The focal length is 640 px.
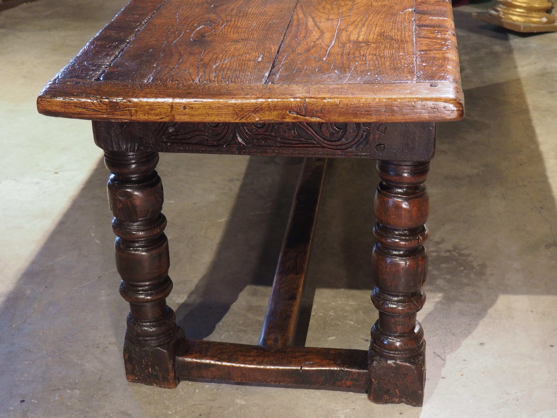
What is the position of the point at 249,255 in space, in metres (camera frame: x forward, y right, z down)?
(2.29, -0.10, 0.16)

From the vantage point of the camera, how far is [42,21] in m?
5.21

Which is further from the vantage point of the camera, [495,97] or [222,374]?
[495,97]

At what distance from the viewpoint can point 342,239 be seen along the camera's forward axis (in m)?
2.36

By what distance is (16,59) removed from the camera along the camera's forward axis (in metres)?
4.34

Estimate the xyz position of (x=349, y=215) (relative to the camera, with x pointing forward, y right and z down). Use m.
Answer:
(2.51, 0.28, 0.03)

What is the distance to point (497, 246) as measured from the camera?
2283mm

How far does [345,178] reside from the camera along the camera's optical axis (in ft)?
9.14

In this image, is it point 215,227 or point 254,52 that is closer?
point 254,52

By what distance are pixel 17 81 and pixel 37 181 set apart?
4.64 feet

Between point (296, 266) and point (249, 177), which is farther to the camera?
point (249, 177)

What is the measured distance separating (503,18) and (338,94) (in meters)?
3.84

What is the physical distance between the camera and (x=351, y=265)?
7.29ft

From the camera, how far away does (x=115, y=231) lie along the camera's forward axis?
153 cm

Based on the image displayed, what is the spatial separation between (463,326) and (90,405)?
1072 millimetres

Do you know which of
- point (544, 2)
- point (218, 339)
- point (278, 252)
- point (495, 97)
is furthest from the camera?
point (544, 2)

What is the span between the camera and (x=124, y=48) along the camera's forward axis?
4.99ft

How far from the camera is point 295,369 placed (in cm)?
164

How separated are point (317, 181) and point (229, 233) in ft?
1.31

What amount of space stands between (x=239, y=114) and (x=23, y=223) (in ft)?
5.22

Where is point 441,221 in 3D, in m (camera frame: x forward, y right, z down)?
(2.44, 0.62, 0.05)

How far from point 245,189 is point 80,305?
909mm

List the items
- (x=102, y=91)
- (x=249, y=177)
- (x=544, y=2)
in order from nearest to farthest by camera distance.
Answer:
(x=102, y=91) → (x=249, y=177) → (x=544, y=2)
